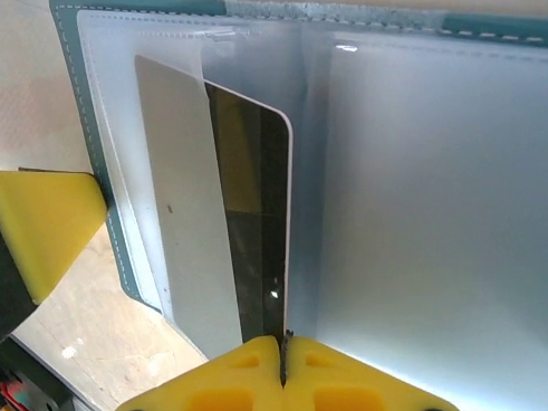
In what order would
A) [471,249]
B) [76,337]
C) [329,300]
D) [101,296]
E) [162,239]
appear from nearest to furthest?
[471,249] < [329,300] < [162,239] < [101,296] < [76,337]

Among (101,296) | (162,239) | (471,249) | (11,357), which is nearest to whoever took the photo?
(471,249)

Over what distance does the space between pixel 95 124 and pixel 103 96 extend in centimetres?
1.2

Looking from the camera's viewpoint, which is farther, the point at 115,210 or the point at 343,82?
the point at 115,210

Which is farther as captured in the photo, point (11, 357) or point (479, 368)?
point (11, 357)

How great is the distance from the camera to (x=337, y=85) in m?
0.08

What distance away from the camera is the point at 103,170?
14.0 centimetres

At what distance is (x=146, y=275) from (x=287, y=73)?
0.10 meters

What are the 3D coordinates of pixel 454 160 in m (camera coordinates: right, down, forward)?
(0.032, -0.008, 0.077)

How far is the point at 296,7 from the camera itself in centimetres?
8.2

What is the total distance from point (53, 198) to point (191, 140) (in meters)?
0.04

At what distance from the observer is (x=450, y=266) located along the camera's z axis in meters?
0.09

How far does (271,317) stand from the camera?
10.9 cm

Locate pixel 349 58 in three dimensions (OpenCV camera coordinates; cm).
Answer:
(1.4, -2.7, 8.0)

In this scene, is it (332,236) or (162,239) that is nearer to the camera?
(332,236)

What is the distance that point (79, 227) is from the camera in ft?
0.41

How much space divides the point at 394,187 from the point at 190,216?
61 mm

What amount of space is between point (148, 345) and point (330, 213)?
0.390 ft

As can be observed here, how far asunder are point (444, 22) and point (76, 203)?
4.19 inches

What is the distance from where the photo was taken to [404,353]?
0.345 feet

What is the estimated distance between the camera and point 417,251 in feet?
0.29

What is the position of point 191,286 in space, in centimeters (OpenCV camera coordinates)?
(-2.6, 2.6, 14.1)

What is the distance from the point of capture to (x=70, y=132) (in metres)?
0.14
